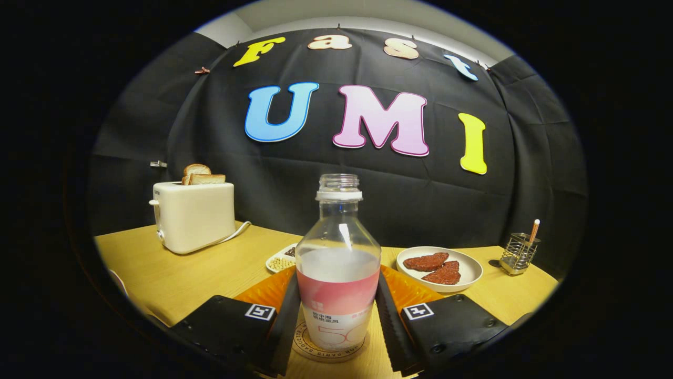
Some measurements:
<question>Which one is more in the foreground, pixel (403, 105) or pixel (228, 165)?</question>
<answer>Pixel (403, 105)</answer>
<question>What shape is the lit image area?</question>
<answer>Roughly oval, with black around it</answer>
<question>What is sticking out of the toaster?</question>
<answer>Slices of bread</answer>
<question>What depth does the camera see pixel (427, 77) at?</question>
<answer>Approximately 0.500m</answer>
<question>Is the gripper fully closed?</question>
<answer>No, it's open around something</answer>
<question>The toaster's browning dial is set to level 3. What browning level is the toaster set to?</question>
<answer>Level 3</answer>
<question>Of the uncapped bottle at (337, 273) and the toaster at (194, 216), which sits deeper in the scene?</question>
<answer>The toaster</answer>
